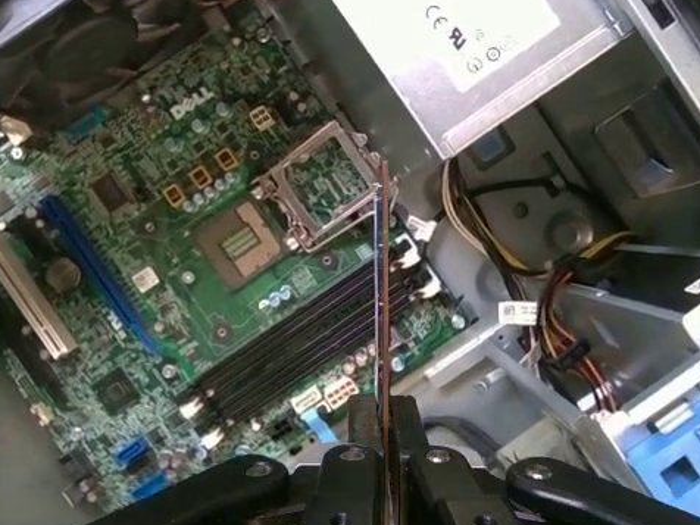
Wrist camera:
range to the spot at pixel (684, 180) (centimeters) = 20.4
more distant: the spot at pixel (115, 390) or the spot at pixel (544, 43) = spot at pixel (115, 390)
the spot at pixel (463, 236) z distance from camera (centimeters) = 35.2
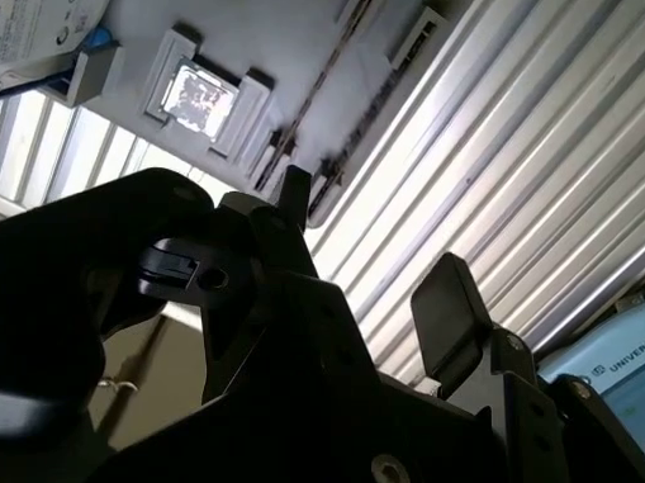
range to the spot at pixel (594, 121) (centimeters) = 30.7
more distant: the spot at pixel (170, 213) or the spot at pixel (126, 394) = spot at pixel (126, 394)
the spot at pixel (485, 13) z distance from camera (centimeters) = 28.3
